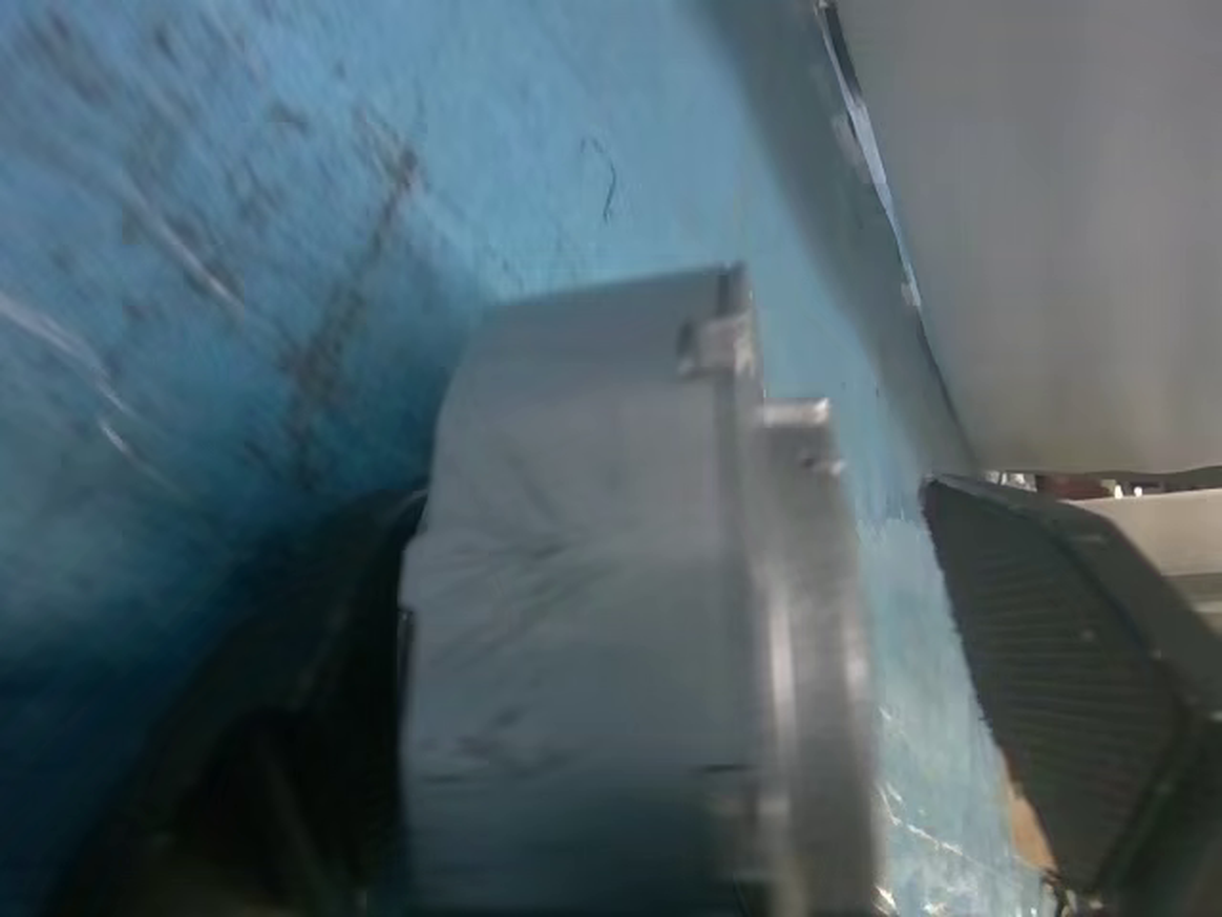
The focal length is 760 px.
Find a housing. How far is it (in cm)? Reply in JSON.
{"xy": [611, 631], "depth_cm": 6.1}
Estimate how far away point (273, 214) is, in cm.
8.9
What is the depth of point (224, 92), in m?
0.086
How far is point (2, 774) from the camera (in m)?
0.064
